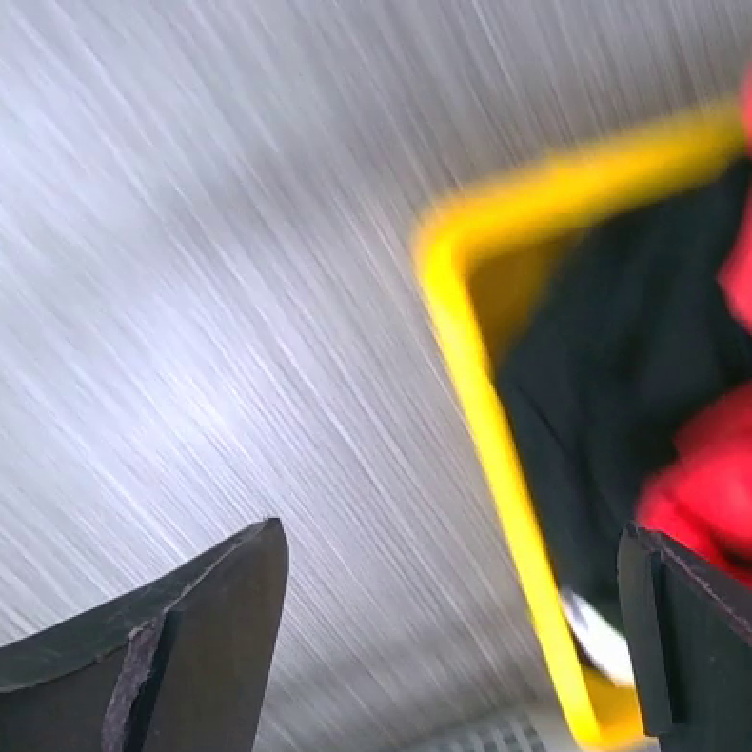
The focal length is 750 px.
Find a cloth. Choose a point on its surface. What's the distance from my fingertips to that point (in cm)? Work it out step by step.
Where the fingertips would meet: at (455, 546), depth ≈ 14.9 cm
Cloth: at (633, 343), depth ≈ 24.5 cm
Forward = object depth − fingertip depth = 24.5 − 14.9 = 9.6 cm
Right of the fingertips ≈ 5.6 cm
Down from the fingertips ≈ -5.5 cm
Straight-line distance = √(forward² + right² + down²) = √(9.6² + 5.6² + (-5.5)²) = 12.4 cm
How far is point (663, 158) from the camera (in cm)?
22.5
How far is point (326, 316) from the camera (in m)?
0.28
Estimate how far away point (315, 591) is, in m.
0.33
